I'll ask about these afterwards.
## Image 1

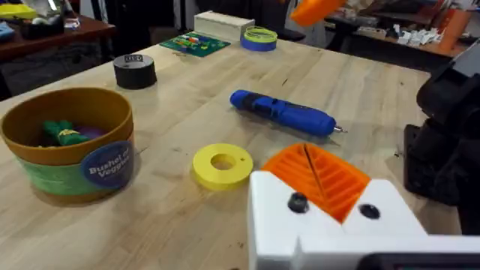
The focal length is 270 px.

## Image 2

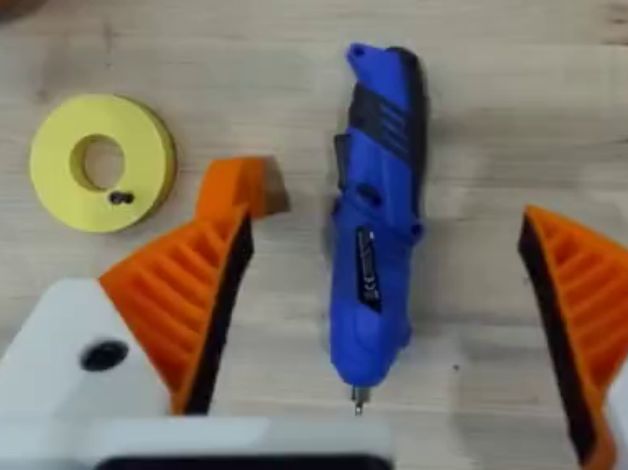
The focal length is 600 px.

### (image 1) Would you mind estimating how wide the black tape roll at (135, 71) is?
8.1 centimeters.

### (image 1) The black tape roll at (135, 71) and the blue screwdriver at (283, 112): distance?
32.1 centimeters.

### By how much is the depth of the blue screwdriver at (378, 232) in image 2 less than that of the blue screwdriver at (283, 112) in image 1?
14.8 centimeters.

